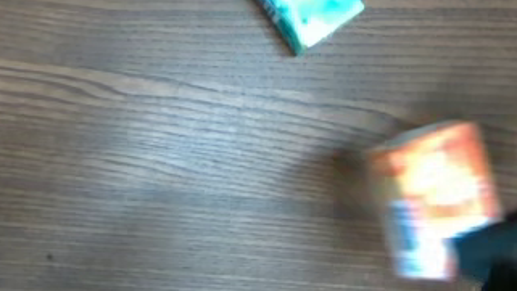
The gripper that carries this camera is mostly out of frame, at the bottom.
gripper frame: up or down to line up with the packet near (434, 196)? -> Go down.
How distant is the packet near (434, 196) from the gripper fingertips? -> Around 8 inches, I'd say.
